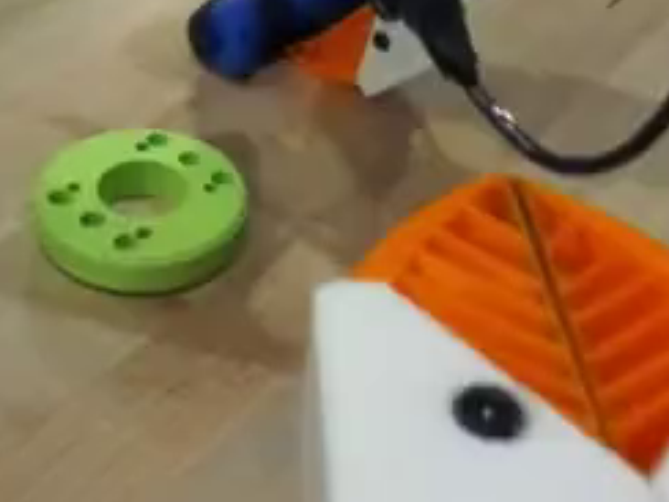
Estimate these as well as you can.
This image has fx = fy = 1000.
Query: Tell me how wide the bright-green disc is. No need to be exact. Tell me briefly.
Result: 8 cm wide.
